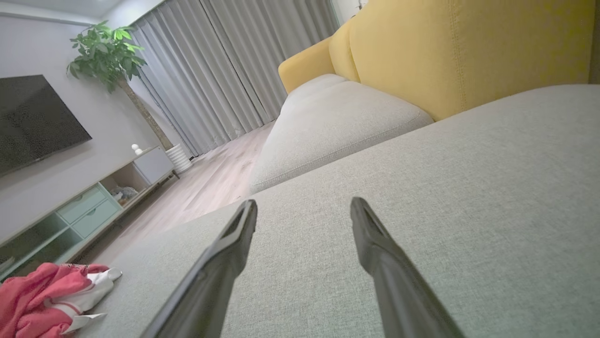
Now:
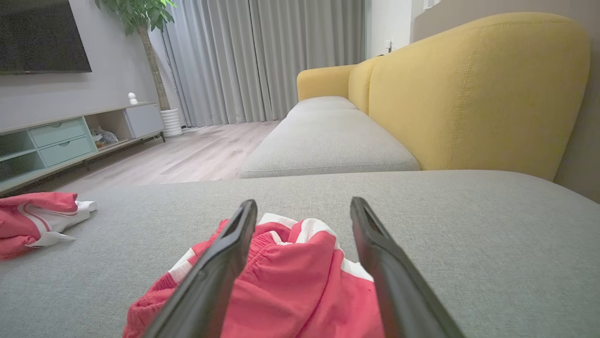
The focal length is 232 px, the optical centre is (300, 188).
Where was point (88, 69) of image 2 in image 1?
[88, 137]
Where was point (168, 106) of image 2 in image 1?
[170, 144]
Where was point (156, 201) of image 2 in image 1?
[173, 248]
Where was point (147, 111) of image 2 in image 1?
[153, 155]
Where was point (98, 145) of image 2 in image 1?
[122, 203]
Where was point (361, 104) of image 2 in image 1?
[350, 74]
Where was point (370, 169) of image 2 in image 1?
[378, 139]
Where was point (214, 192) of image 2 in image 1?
[224, 221]
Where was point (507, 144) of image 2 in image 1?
[522, 59]
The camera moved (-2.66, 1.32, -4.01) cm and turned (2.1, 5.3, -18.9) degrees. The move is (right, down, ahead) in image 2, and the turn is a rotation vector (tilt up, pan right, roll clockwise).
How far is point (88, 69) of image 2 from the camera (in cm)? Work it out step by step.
In image 1: (88, 137)
Lens distortion: too large to triangulate
Depth by eye ≈ 221.8 cm
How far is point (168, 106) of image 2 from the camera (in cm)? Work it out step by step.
In image 1: (170, 144)
Lens distortion: small
With the camera's turn undone = (170, 144) rotated by (-2.1, -5.3, 18.9) degrees = (163, 105)
Disparity in x = 163 - 168 = -5 px, too small to triangulate
Depth by eye ≈ 323.8 cm
